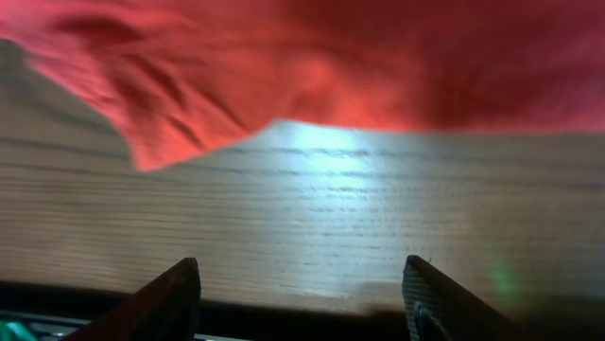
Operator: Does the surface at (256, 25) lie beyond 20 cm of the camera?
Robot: no
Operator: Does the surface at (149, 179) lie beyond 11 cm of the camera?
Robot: yes
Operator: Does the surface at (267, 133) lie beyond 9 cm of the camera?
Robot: yes
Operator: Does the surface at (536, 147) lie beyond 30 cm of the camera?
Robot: no
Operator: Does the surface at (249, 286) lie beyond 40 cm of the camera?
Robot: no
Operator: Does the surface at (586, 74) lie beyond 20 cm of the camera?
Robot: no
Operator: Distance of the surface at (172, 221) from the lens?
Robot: 17.3 cm
